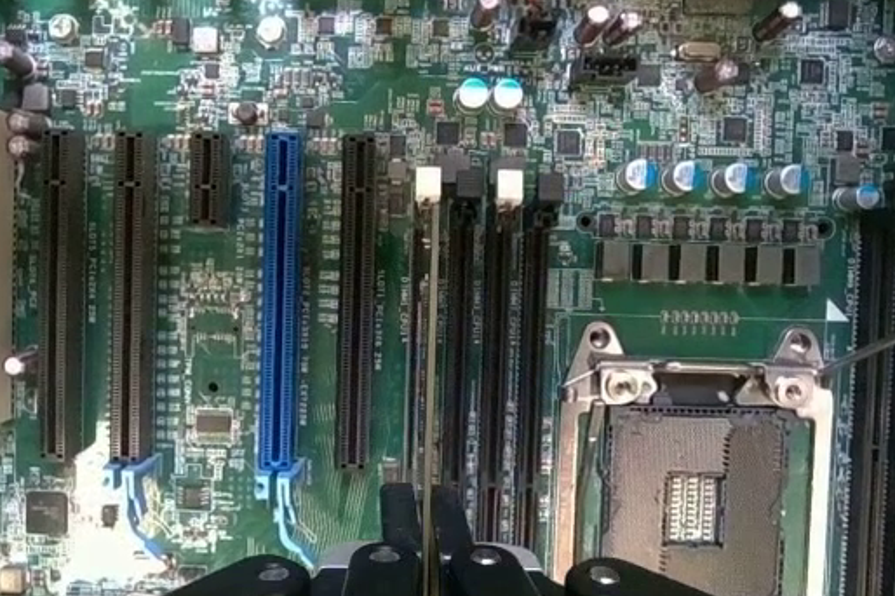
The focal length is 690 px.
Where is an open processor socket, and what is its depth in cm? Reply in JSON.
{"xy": [692, 481], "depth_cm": 19.0}
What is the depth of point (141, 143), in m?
0.182
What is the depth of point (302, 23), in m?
0.190
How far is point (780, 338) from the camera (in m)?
0.190
